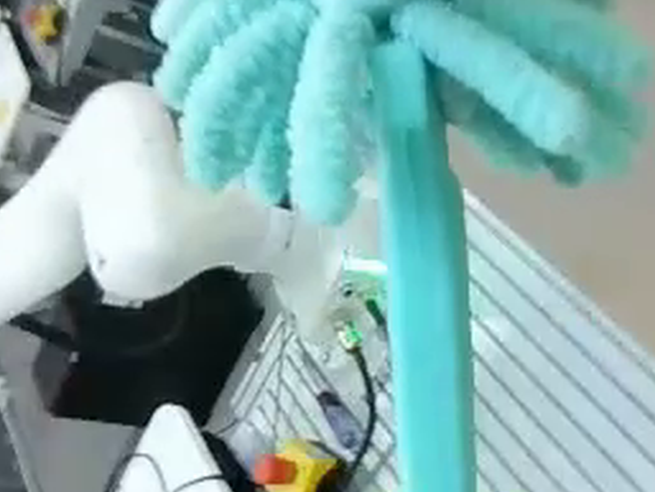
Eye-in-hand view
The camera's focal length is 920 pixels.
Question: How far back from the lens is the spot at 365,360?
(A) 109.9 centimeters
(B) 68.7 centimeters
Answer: (A)

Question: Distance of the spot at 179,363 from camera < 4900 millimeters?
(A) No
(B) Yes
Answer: (B)

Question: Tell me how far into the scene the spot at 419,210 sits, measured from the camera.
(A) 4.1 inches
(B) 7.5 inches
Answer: (A)

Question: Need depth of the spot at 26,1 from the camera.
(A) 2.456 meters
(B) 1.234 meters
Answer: (A)

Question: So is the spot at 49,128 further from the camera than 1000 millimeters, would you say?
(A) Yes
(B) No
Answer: (A)

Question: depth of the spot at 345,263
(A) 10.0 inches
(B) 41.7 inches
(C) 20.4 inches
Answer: (B)

